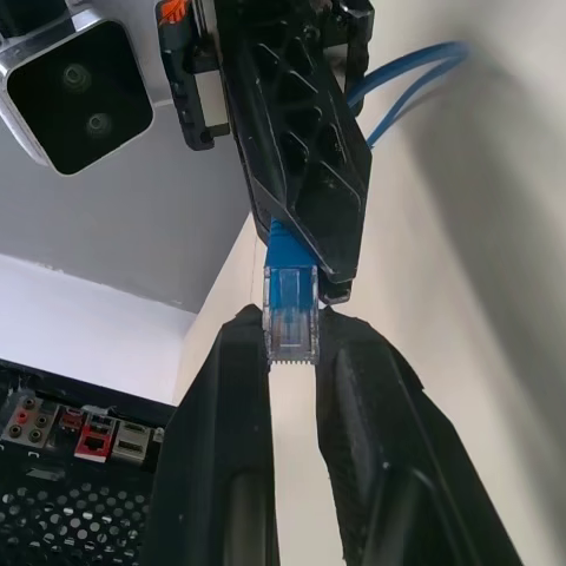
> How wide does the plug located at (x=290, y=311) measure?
Close to 1.0 centimetres.
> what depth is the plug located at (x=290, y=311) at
Estimated at 9.1 centimetres.
